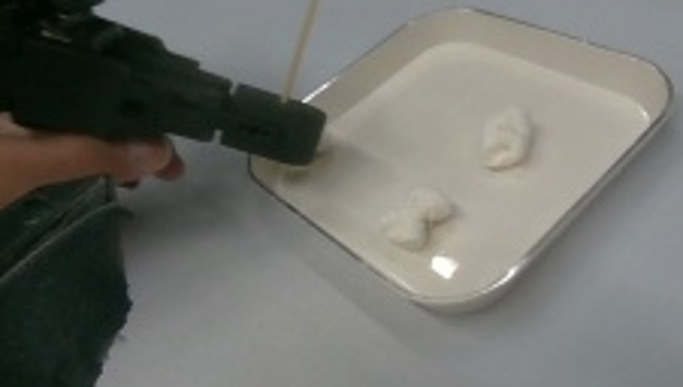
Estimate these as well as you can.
[INFO] point x=424, y=43 distance from lens: 13.9 in
[INFO] range to point x=557, y=306: 9.1 in
[INFO] point x=442, y=309 z distance from camera: 9.1 in
[INFO] greater camera distance (point x=385, y=243, point x=40, y=240): point x=385, y=243
[INFO] dist point x=424, y=43 to point x=40, y=240: 11.9 in
